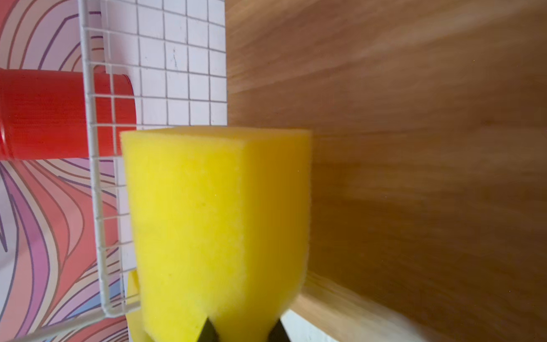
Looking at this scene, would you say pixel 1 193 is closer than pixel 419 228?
No

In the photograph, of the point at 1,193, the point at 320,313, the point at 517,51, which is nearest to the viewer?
the point at 517,51

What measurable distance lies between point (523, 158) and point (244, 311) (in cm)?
7.3

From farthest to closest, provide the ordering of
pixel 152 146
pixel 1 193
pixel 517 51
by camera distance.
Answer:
1. pixel 1 193
2. pixel 152 146
3. pixel 517 51

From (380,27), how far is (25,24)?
59.8cm

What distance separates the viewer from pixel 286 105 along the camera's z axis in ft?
0.399

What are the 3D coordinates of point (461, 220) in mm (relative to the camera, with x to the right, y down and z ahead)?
(48, 12, 79)

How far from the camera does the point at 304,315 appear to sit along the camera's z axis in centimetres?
12.6

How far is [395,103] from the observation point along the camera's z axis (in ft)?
0.289

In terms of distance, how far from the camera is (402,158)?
0.088 metres

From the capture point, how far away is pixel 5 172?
41.9 centimetres

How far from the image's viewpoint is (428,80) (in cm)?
8.2

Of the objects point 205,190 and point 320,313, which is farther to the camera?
point 320,313

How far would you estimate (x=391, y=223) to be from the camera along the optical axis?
93mm

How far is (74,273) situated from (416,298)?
604 millimetres

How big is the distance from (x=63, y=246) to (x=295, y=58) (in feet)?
1.869

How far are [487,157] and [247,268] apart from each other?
0.208 feet

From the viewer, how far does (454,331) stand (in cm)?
8.3

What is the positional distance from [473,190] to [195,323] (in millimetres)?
85

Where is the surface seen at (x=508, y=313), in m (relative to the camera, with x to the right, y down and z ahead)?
(0.055, 0.031, 0.074)

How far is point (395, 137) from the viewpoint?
0.292 feet

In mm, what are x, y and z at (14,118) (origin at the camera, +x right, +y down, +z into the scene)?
(-270, -51, 259)

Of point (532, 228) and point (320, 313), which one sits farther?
point (320, 313)
